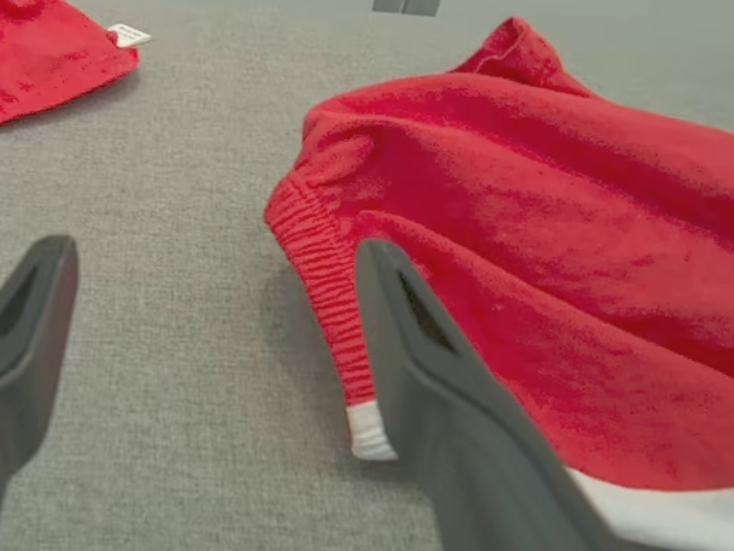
how much further back is pixel 565,16 compared to pixel 26,119
Use a full sentence.
=> From the camera, pixel 565,16 is more distant than pixel 26,119 by 56 cm.
Depth to the red garment at 649,301, please. Use a full sentence.
=> The camera depth at the red garment at 649,301 is 23 cm.
So is pixel 601,283 further from the camera than 30 cm, would you say? Yes or no?
=> No
Order pixel 368,104 and pixel 474,517 by distance to the camera: which is closest? Use a full sentence.
=> Comparing how far pixel 368,104 and pixel 474,517 are from the camera, the nearer is pixel 474,517.
Please report the distance between the lens and pixel 348,188. Use a full sentence.
=> The estimated depth of pixel 348,188 from the camera is 21 cm.
